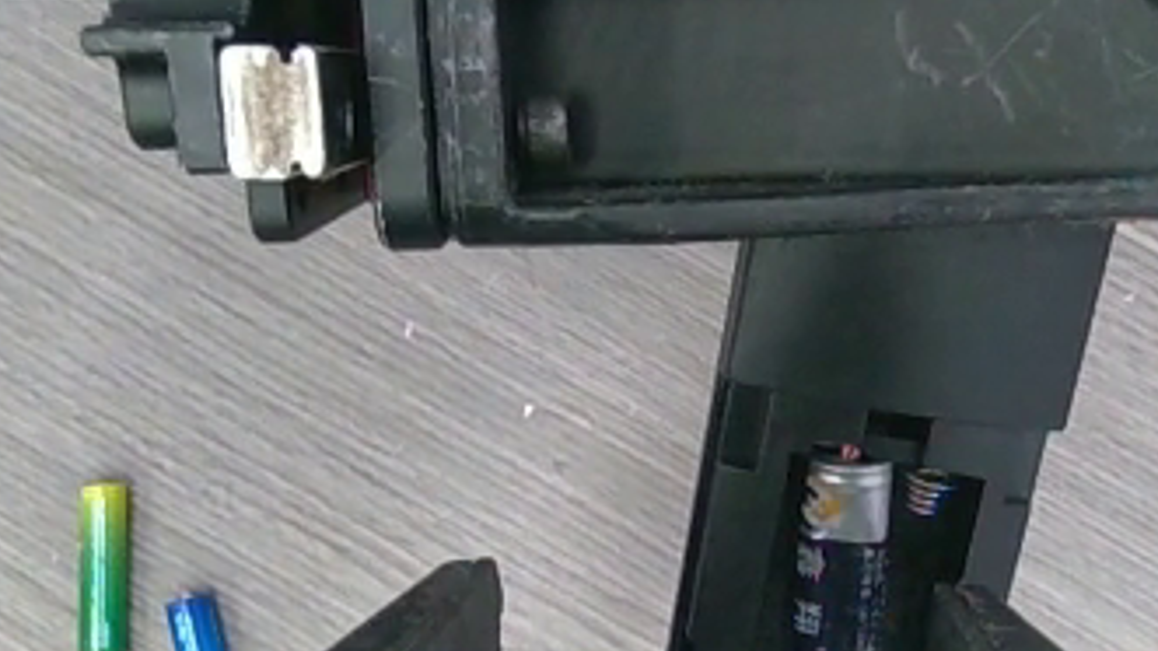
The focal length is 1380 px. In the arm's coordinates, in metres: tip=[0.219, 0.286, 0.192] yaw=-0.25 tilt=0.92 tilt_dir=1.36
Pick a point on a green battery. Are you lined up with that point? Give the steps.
Green battery: pixel (103, 617)
Going straight down, the gripper lands at: (709, 606)
Error right in the image ≈ -0.154 m
Error up in the image ≈ -0.016 m
Image right, in the arm's axes = (cos(yaw), sin(yaw)) = (cos(-0.25), sin(-0.25)) = (0.969, -0.247)
Image up, in the arm's axes = (-sin(yaw), cos(yaw)) = (0.247, 0.969)
Move = error right · image right + error up · image up = -0.154 · (0.969, -0.247) + (-0.016) · (0.247, 0.969) = (-0.153, 0.023) m
New position = tip + move = (0.219, 0.286) + (-0.153, 0.023) = (0.066, 0.309) m
Distance to move = √((-0.153)² + 0.023²) = 0.155 m
Lined up (within 0.02 m)? 0.155 ≥ 0.02, so no
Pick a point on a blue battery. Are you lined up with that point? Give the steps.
Blue battery: pixel (194, 621)
Going straight down, the gripper lands at: (709, 606)
Error right in the image ≈ -0.132 m
Error up in the image ≈ -0.016 m
Image right, in the arm's axes = (cos(yaw), sin(yaw)) = (cos(-0.25), sin(-0.25)) = (0.969, -0.247)
Image up, in the arm's axes = (-sin(yaw), cos(yaw)) = (0.247, 0.969)
Move = error right · image right + error up · image up = -0.132 · (0.969, -0.247) + (-0.016) · (0.247, 0.969) = (-0.132, 0.017) m
New position = tip + move = (0.219, 0.286) + (-0.132, 0.017) = (0.087, 0.303) m
Distance to move = √((-0.132)² + 0.017²) = 0.133 m
Lined up (within 0.02 m)? 0.133 ≥ 0.02, so no
